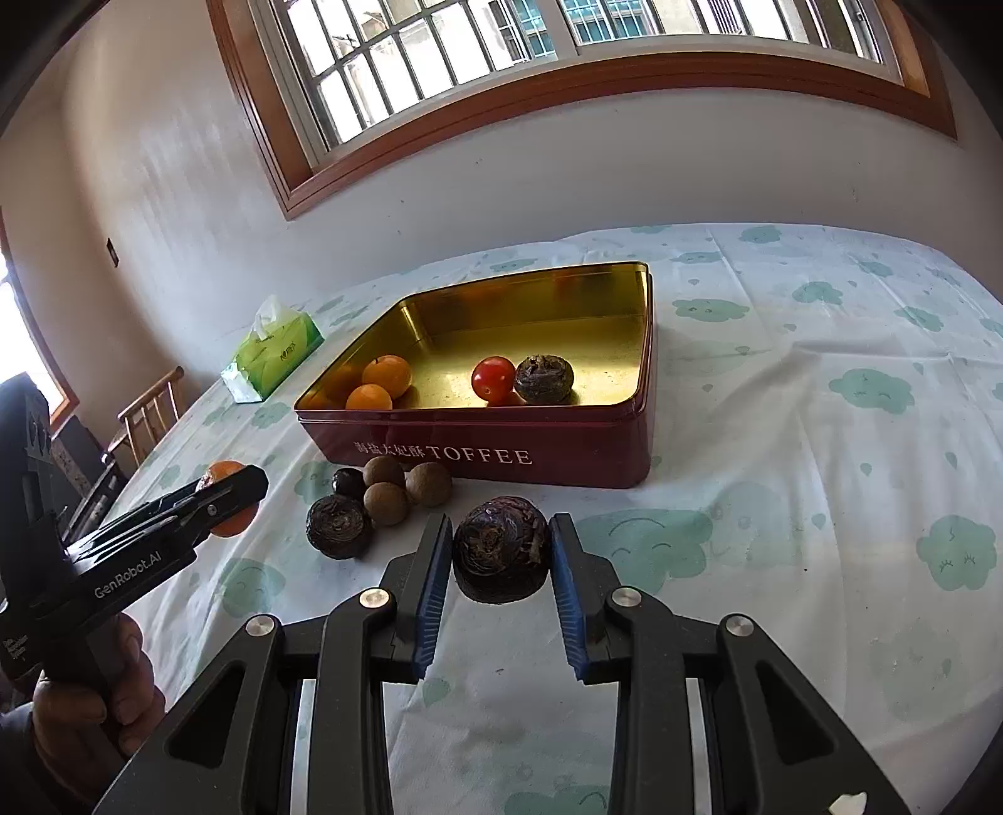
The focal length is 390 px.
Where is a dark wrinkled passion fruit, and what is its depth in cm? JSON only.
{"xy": [545, 377], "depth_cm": 23.3}
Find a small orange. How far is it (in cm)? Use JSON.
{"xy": [388, 372], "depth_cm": 29.5}
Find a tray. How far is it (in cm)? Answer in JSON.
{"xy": [590, 315], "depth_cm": 31.2}
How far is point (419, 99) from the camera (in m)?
0.69
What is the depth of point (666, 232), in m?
0.44
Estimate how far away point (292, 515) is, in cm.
24.1
